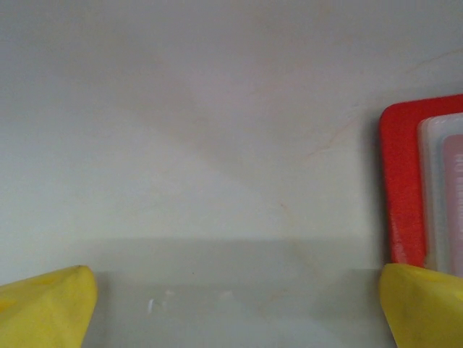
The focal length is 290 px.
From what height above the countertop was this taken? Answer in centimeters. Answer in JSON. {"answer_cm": 10.1}
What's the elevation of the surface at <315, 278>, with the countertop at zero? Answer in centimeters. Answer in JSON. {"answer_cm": 0.0}
